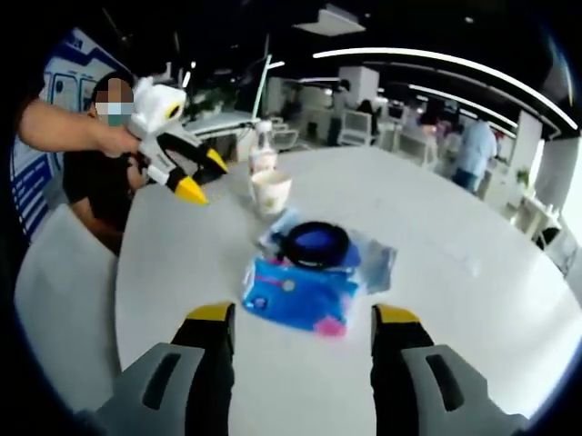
> Width of the cup at pixel (x=271, y=194) please. In cm, please. Format: JSON
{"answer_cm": 6.4}
> What's the z-distance of the cup at pixel (x=271, y=194) from the camera? In cm, please. Format: JSON
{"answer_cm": 32.9}
